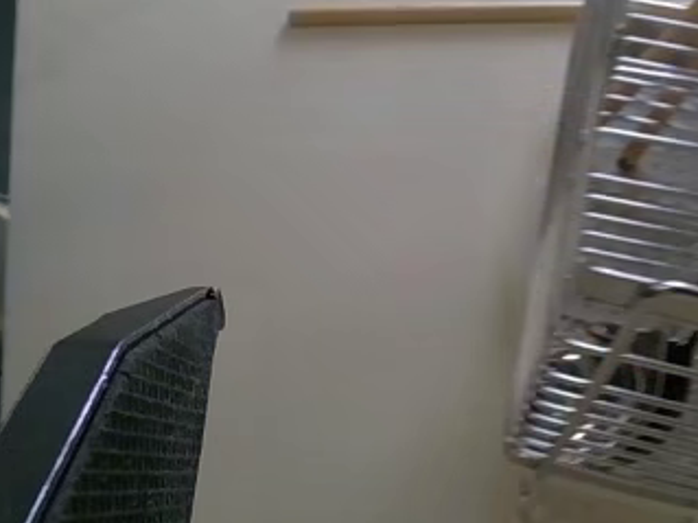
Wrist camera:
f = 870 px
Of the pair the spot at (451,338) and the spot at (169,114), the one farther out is the spot at (169,114).
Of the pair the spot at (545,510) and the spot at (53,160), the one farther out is the spot at (53,160).
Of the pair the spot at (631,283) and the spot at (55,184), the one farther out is the spot at (55,184).
